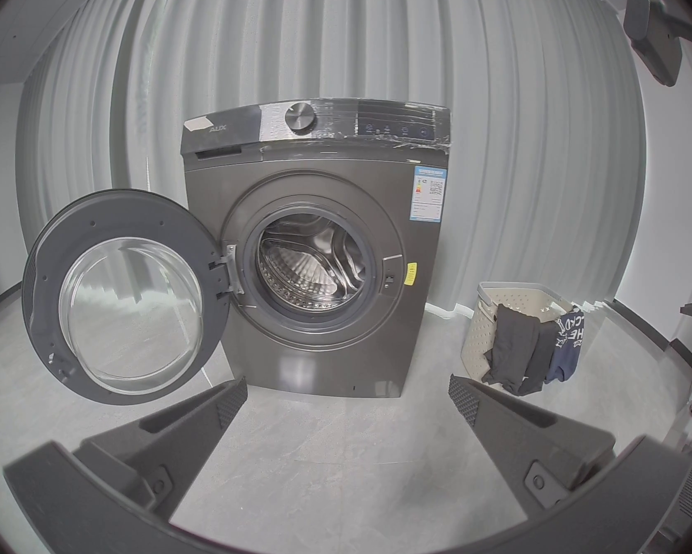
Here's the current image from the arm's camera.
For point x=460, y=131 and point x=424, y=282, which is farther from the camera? point x=460, y=131
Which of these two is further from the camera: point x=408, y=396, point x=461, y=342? point x=461, y=342
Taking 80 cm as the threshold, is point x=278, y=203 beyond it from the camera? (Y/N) N
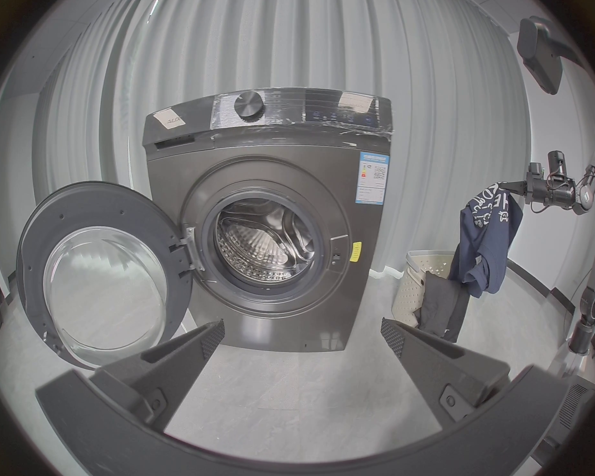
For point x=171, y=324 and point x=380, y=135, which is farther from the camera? point x=171, y=324
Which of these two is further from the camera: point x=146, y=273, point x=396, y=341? point x=146, y=273
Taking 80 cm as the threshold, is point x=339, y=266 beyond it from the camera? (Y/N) N
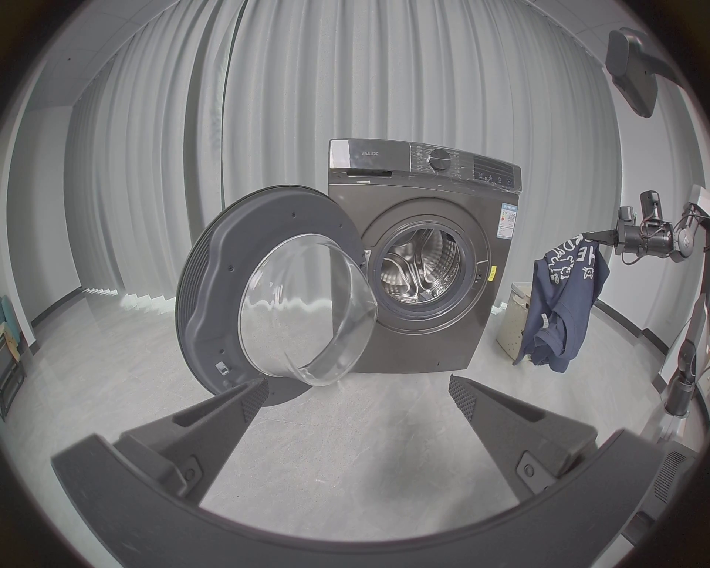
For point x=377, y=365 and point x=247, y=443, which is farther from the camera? point x=377, y=365
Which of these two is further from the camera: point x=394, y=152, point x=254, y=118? point x=254, y=118
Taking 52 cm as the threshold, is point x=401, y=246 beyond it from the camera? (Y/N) Y
